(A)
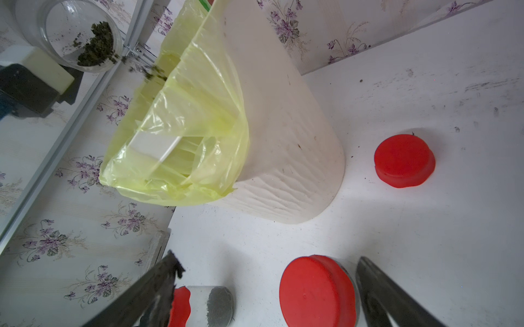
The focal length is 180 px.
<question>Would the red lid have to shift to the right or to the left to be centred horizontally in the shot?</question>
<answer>Left.</answer>
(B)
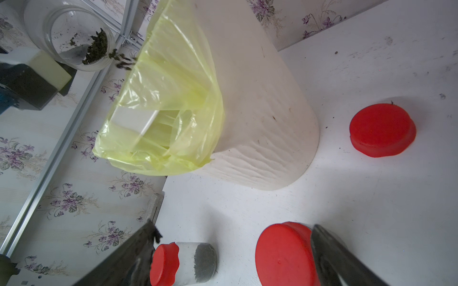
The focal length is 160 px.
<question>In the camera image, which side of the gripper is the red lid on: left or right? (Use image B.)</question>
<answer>Right.</answer>
